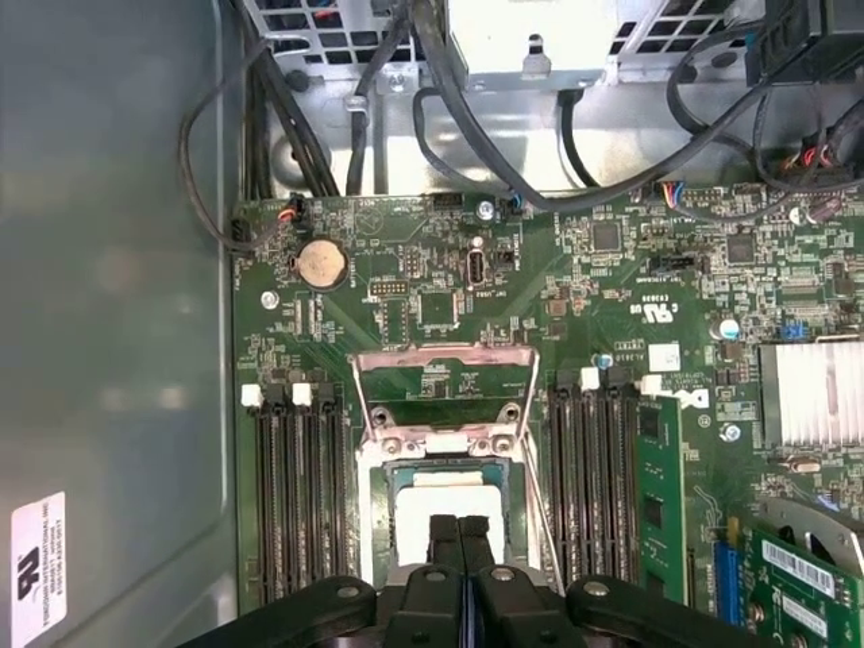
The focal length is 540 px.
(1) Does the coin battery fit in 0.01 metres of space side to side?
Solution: no
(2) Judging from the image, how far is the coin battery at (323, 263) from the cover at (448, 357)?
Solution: 0.066 metres
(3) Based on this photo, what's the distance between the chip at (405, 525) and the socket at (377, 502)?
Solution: 0.016 metres
